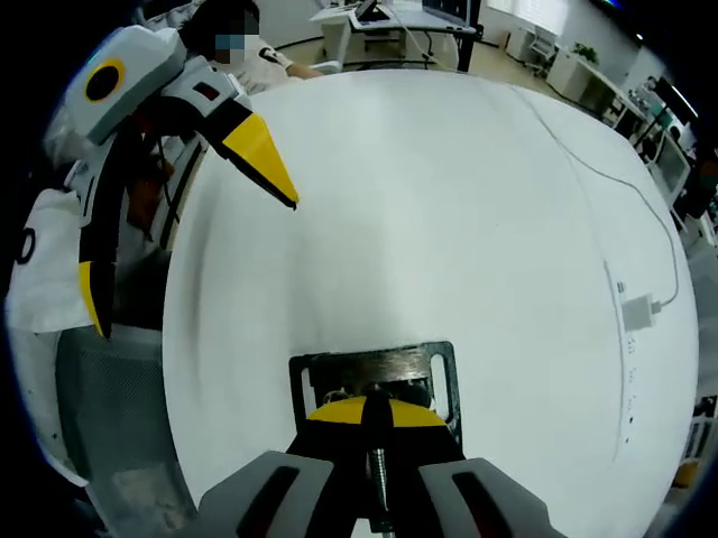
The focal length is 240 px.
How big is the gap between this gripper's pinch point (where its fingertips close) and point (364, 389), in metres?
0.016

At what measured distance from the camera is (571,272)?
0.198 m

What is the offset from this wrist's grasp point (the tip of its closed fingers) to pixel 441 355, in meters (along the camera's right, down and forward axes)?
(0.055, -0.003, 0.055)

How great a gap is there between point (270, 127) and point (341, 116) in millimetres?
112

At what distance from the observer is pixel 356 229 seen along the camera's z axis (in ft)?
0.730

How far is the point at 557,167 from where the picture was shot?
0.796 feet

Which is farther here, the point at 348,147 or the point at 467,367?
the point at 348,147

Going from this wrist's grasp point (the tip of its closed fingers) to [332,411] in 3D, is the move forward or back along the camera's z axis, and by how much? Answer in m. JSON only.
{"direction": "back", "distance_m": 0.036}

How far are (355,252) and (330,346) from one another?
0.283ft

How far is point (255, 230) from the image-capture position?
230mm

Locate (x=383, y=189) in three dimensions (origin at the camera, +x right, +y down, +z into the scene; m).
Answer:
(0.015, -0.097, 0.234)

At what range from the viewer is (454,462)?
0.180ft

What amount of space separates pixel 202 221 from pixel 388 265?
0.784ft

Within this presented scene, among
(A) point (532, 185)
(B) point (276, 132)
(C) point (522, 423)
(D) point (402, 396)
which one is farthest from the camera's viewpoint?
(B) point (276, 132)

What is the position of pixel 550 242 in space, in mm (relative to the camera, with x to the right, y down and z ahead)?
(204, -46, 209)

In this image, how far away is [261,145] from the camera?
8.2 cm

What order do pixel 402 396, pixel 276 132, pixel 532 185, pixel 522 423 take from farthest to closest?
pixel 276 132 → pixel 532 185 → pixel 522 423 → pixel 402 396

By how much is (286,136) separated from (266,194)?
109 mm

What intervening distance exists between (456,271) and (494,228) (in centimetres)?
6.9

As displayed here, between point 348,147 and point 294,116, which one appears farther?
point 294,116

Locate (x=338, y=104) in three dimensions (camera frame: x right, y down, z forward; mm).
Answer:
(-47, -277, 291)

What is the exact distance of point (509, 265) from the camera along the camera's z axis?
0.204 meters

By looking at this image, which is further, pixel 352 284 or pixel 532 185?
pixel 532 185

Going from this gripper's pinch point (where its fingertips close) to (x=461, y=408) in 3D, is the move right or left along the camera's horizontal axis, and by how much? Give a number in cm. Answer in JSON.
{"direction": "right", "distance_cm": 7.4}

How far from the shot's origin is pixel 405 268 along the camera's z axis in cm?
20.9

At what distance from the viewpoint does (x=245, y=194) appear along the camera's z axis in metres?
0.247

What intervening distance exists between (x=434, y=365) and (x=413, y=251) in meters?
0.102
